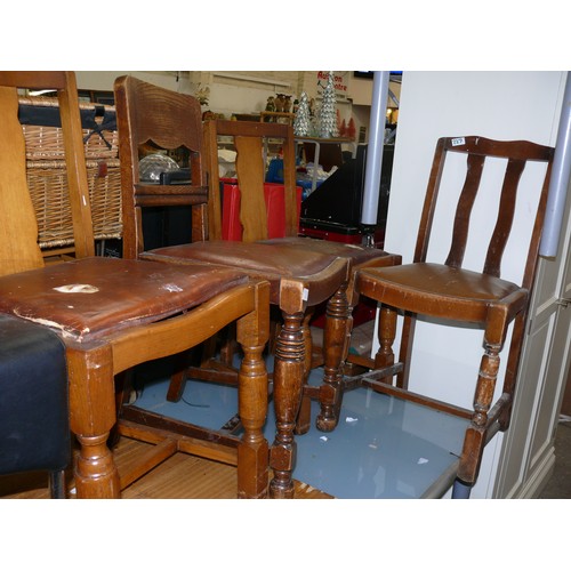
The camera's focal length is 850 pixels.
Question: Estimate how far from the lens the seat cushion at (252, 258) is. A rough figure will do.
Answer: around 1.8 metres

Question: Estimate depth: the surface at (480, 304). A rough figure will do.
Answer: around 1.8 metres

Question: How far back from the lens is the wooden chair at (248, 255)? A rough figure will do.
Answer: around 1.9 metres

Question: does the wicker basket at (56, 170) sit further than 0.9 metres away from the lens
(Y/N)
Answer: Y

